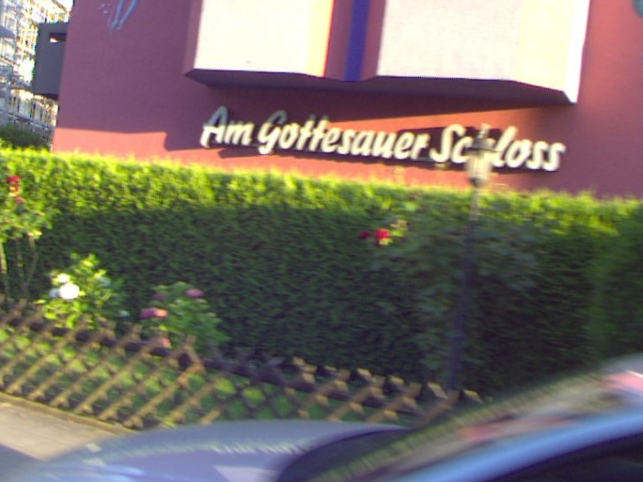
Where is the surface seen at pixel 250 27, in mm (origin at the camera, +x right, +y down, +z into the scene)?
(-982, -2772, 12473)

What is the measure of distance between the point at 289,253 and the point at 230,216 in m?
0.75

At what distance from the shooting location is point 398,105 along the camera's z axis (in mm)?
13010

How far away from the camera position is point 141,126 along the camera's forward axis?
14.6 m

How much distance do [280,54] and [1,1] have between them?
2060cm

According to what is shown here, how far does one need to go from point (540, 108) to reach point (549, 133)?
0.35 m

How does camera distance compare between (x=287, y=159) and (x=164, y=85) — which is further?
(x=164, y=85)

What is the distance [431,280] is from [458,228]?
3.52 feet

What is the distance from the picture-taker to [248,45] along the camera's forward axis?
12458 millimetres

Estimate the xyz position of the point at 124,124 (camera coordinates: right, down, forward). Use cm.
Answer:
(-320, -182, 1471)

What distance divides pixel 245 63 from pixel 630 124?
192 inches

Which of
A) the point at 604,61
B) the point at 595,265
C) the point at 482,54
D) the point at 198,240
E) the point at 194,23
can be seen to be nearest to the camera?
the point at 595,265

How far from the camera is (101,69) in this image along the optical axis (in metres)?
14.9

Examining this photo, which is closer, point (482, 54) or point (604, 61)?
point (482, 54)

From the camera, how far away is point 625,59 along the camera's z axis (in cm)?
1196

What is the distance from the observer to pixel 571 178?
1212cm

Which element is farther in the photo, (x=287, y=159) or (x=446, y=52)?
(x=287, y=159)

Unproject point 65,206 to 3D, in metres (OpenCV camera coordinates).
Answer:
(-3.01, -0.39, 10.59)

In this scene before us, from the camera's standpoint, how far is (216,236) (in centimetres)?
968

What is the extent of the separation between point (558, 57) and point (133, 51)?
6.79 m

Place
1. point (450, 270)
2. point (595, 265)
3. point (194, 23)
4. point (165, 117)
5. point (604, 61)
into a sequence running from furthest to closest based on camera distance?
point (165, 117) > point (194, 23) > point (604, 61) > point (595, 265) > point (450, 270)

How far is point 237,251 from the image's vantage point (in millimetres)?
9584

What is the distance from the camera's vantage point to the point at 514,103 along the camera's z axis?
12.4 meters
